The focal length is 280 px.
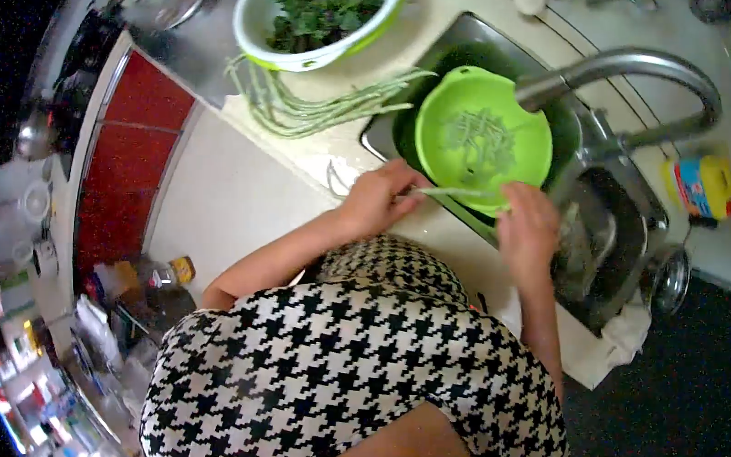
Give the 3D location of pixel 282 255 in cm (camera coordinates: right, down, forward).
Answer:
(-10.2, 3.2, 33.1)

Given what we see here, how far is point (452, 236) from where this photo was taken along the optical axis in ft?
1.610

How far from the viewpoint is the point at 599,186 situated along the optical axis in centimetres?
44.1

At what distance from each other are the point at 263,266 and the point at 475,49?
0.586 metres

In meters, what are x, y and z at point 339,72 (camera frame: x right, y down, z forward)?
(-0.055, -0.299, 0.477)

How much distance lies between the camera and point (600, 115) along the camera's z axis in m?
0.361

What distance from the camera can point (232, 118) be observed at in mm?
532

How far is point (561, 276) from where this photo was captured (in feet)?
1.500

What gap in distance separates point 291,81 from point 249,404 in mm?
539

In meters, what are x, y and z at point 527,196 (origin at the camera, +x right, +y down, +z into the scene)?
(0.202, -0.041, 0.308)

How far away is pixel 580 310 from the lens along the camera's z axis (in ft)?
1.494

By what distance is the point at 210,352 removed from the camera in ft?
0.551

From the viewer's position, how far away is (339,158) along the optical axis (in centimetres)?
50.1

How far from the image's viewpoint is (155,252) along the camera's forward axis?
151.8cm

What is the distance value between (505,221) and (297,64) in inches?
15.43
